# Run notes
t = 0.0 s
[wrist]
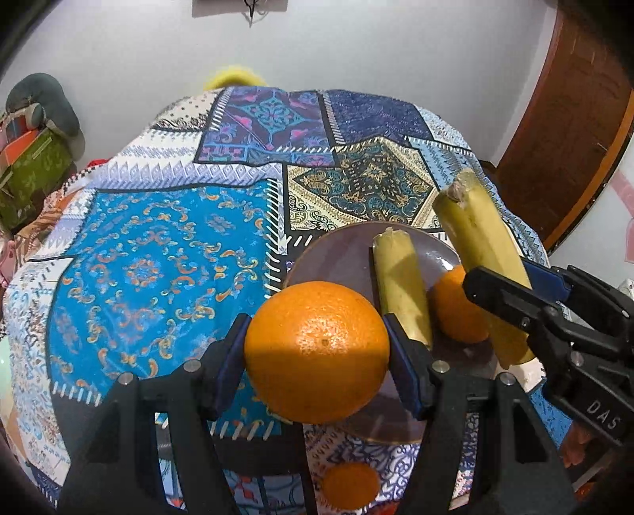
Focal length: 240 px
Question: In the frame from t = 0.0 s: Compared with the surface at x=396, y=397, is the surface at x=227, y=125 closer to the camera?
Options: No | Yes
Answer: No

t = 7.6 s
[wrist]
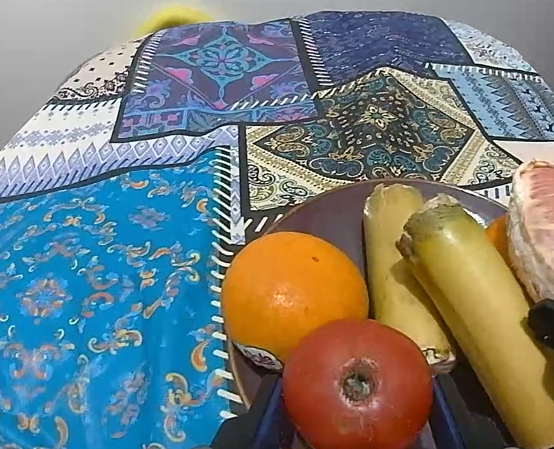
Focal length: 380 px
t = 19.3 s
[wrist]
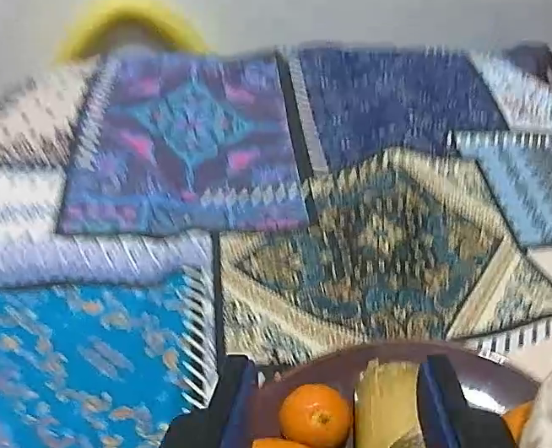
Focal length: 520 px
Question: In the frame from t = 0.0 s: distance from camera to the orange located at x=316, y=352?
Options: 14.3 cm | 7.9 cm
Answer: 7.9 cm

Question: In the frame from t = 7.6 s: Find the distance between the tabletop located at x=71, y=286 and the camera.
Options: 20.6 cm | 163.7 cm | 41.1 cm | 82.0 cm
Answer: 20.6 cm

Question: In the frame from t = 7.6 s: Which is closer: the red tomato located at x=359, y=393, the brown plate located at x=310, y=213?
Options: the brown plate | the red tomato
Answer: the red tomato

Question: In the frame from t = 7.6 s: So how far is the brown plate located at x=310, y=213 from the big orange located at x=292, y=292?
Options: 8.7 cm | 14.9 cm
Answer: 8.7 cm

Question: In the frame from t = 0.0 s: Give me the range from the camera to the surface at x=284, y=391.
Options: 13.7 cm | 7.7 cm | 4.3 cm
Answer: 7.7 cm

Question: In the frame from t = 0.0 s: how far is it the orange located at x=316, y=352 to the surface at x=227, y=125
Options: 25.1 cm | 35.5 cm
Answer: 35.5 cm

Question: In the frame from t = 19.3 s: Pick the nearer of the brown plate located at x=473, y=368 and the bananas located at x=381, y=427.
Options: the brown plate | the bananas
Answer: the bananas

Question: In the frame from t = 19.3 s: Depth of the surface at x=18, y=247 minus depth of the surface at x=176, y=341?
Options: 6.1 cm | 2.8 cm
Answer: 6.1 cm

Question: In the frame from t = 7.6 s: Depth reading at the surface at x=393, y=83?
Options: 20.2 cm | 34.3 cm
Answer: 34.3 cm

